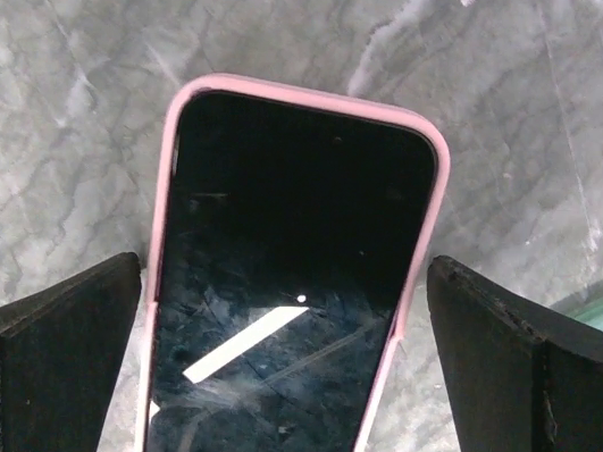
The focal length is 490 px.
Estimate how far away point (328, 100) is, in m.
0.131
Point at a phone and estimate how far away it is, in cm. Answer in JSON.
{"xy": [294, 274], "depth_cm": 14.5}
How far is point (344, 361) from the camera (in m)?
0.155
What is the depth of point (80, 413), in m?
0.110
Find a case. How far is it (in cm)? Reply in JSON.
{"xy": [157, 228], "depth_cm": 14.2}
